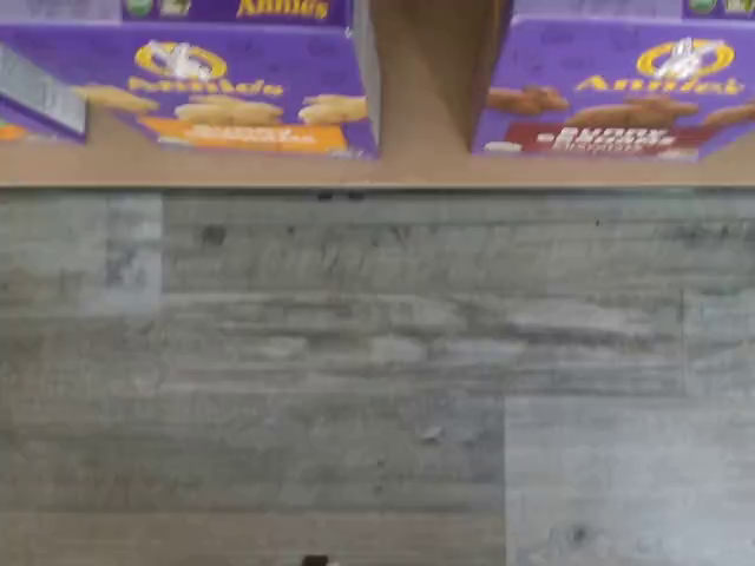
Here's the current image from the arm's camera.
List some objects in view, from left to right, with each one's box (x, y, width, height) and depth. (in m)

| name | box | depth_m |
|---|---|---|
| purple snack box | [0, 0, 381, 157] | 0.293 |
| purple snack box | [0, 44, 86, 99] | 0.389 |
| purple snack box | [473, 0, 282, 160] | 0.294 |

